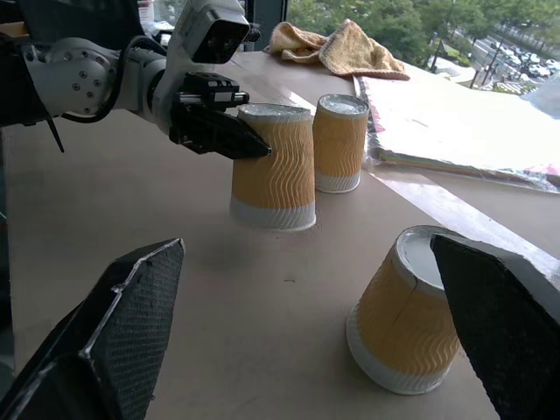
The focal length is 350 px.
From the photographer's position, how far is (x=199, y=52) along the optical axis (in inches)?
10.40

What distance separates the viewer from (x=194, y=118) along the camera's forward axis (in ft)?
0.863

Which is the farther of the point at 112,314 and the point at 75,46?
the point at 75,46

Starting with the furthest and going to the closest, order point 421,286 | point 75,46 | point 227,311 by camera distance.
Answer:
point 75,46
point 227,311
point 421,286

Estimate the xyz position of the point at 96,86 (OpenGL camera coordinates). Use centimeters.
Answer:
(-15.8, 11.0, -29.3)

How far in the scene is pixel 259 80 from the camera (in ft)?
2.040

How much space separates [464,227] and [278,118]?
0.224 meters

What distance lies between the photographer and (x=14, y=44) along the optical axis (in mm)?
267

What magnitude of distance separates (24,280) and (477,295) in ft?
0.953

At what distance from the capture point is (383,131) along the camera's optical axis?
1.491 feet

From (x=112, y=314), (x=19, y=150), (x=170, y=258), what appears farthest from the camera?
(x=19, y=150)

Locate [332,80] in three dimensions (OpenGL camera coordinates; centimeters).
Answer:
(10.6, 25.3, -65.4)

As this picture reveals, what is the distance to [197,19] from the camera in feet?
0.820

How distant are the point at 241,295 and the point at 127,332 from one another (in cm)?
19.3

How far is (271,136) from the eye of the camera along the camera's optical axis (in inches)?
9.79

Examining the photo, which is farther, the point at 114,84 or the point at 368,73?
the point at 368,73

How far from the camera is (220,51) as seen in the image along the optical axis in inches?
10.70

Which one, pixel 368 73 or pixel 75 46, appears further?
pixel 368 73

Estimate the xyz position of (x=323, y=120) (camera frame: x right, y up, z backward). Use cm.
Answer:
(4.5, 9.1, -33.5)

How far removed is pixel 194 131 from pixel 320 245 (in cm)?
14.3

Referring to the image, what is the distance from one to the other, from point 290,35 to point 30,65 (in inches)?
22.23

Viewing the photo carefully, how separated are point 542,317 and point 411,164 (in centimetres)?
38.7

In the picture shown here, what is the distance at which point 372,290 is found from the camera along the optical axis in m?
0.224
